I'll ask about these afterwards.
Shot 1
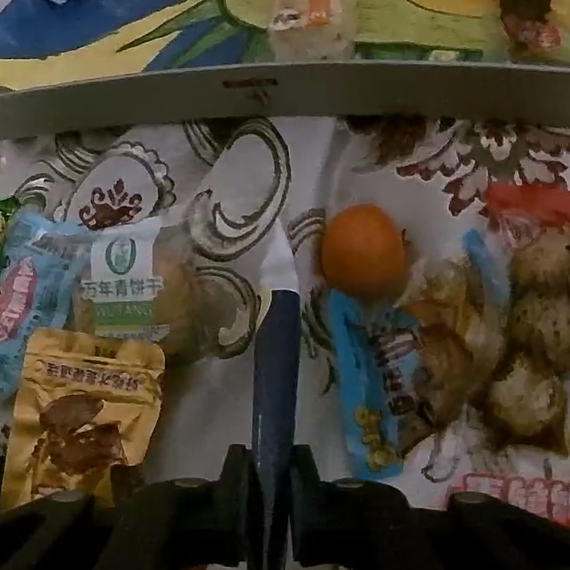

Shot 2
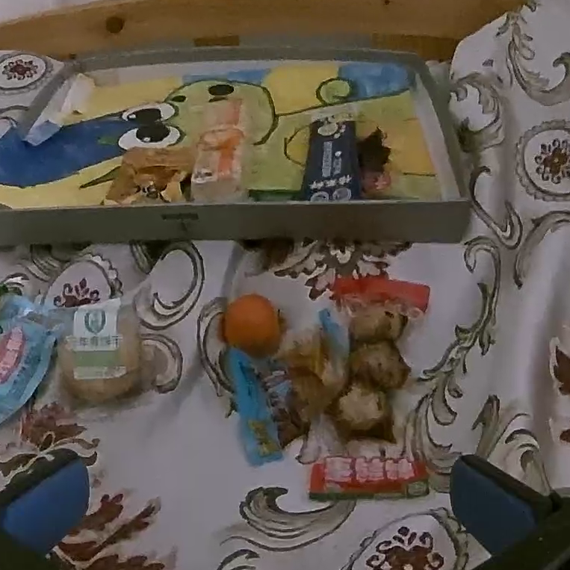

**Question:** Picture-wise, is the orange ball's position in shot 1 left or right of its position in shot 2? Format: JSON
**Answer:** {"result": "right"}

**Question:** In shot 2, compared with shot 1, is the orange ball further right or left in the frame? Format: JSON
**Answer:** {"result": "left"}

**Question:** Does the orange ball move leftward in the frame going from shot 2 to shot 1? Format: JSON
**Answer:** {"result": "no"}

